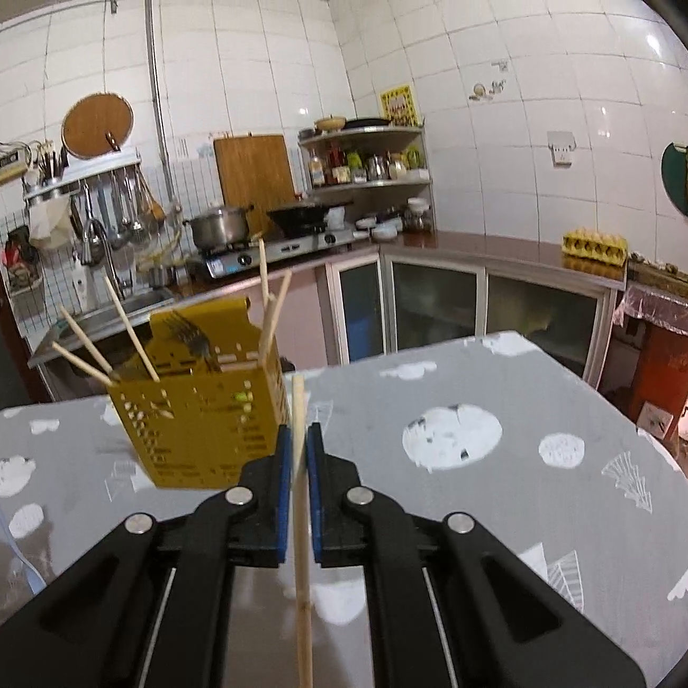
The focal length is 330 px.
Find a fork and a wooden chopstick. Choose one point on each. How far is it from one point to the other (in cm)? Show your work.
Fork: pixel (182, 331), depth ≈ 31.1 cm
Wooden chopstick: pixel (144, 356), depth ≈ 31.5 cm
Difference across the image ≈ 5.3 cm
Depth difference = 31.5 - 31.1 = 0.4 cm
Straight-line distance = √(difference across the image² + depth difference²) = √(5.3² + 0.4²) = 5.3 cm
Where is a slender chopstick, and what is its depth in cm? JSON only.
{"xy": [73, 359], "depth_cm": 23.4}
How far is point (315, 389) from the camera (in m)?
0.423
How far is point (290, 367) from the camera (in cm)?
144.9
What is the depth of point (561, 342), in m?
0.891
